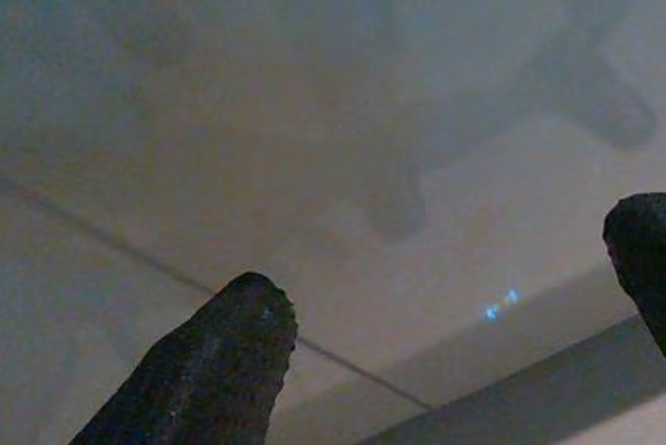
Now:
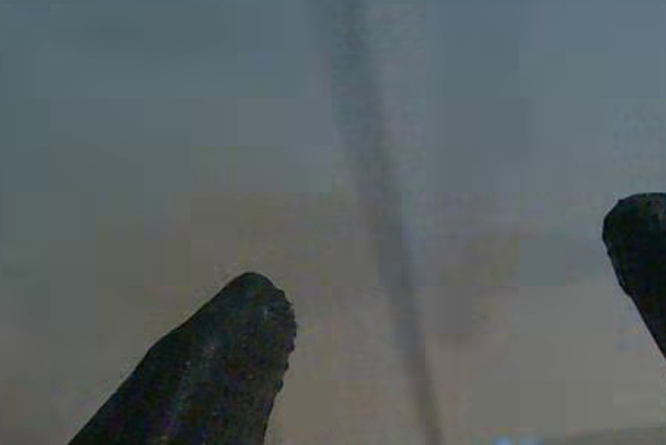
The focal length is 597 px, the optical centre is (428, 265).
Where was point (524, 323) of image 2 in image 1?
[415, 258]
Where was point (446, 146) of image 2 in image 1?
[145, 120]
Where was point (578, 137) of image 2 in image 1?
[339, 42]
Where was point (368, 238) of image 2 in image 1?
[141, 254]
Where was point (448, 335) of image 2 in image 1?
[332, 298]
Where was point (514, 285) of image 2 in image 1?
[375, 231]
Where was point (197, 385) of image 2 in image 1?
on the gripper
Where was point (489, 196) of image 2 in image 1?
[264, 156]
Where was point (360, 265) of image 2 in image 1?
[157, 281]
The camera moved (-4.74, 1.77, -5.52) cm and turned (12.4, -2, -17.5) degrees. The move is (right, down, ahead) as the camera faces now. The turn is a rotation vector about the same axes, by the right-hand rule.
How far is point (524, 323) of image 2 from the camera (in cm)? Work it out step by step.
In image 1: (415, 258)
Lens distortion: small
Corrected for the turn = (415, 258) rotated by (-12.4, 2, 17.5) degrees = (418, 386)
Shift in x = 418 − 524 = -106 px
Pixels from centre = 418 − 428 = -10 px
Depth = (focal length × move right − pixels from centre × move ahead) ÷ shift = (597 × (-4.74) − (-10) × (-5.52)) ÷ (-106) = (-2829.78 − 55.2) ÷ (-106) = -2884.98 ÷ (-106) = 27.2 cm
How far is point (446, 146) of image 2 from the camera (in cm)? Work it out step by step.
In image 1: (145, 120)
Lens distortion: small
Corrected for the turn = (145, 120) rotated by (-12.4, 2, 17.5) degrees = (215, 181)
Shift in x = 215 − 446 = -231 px
Pixels from centre = 215 − 428 = -213 px
Depth = (focal length × move right − pixels from centre × move ahead) ÷ shift = (597 × (-4.74) − (-213) × (-5.52)) ÷ (-231) = (-2829.78 − 1175.76) ÷ (-231) = -4005.54 ÷ (-231) = 17.3 cm
